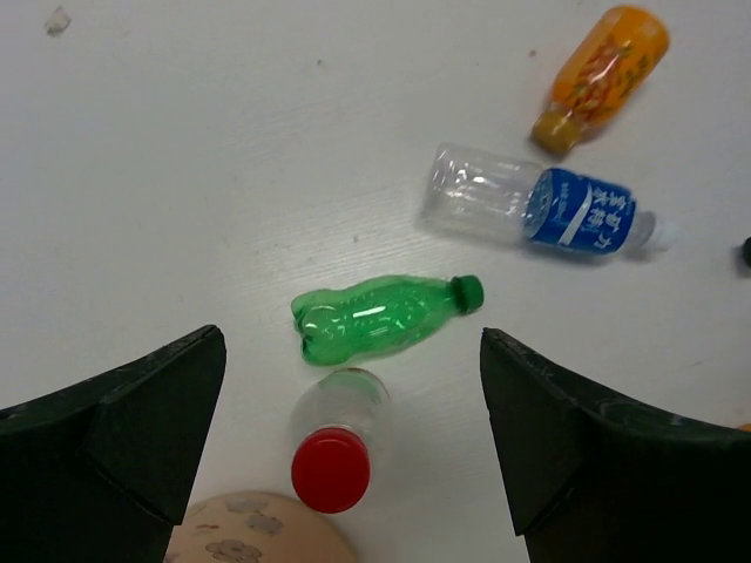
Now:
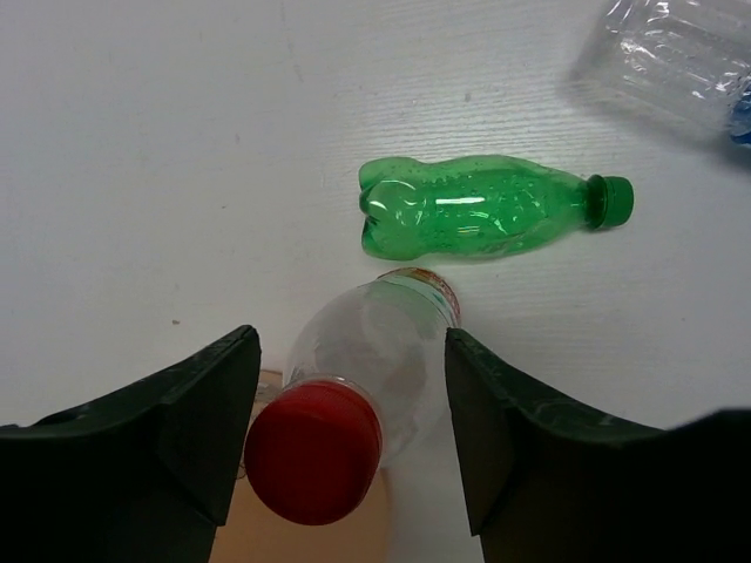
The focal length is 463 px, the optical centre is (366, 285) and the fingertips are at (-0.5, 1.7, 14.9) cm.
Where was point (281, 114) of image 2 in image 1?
[215, 273]
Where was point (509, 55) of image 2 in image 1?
[378, 208]
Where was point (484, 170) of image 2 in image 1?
[380, 287]
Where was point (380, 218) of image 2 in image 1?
[315, 335]
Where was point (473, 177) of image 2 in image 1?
[374, 294]
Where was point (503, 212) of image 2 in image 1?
[400, 314]
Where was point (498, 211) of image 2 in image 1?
[396, 314]
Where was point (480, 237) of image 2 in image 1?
[388, 335]
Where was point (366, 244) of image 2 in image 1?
[307, 358]
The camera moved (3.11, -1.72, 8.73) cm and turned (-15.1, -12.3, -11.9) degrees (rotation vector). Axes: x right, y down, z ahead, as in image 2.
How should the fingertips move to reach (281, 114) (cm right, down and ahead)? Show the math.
Match in image 1: (215, 273)
Lens distortion: small
With the camera's turn undone = (215, 273) rotated by (15.1, 12.3, 11.9) degrees = (333, 130)
Shift in x = 333 - 281 = 52 px
Pixels from centre = 333 - 366 = -33 px
Depth = (focal length * move right - pixels from centre * move ahead) / shift = (463 * 3.11 - (-33) * 8.73) / 52 = (1439.93 - (-288.09)) / 52 = 1728.02 / 52 = 33.2 cm
Right of the camera = (x - centre x) * depth / focal length = (281 - 366) * 33.2 / 463 = -6.1 cm
Down from the camera = (y - centre y) * depth / focal length = (114 - 285) * 33.2 / 463 = -12.3 cm
From the fingertips = (right, down, depth) - fingertips = (-6.1, -12.3, 33.2) - (-0.5, 1.7, 14.9) = (-5.6, -14.0, 18.3) cm
Between the fingers? no
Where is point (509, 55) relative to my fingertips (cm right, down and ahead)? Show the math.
Match in image 1: (378, 208)
Lens distortion: small, but the shift is too small to rely on once the turn is undone
Depth by eye: about 29.4 cm
Right of the camera: about 9.2 cm
Down from the camera: about -14.8 cm
From the fingertips = (right, down, depth) - fingertips = (9.2, -14.8, 29.4) - (-0.5, 1.7, 14.9) = (9.7, -16.5, 14.5) cm
Between the fingers? no
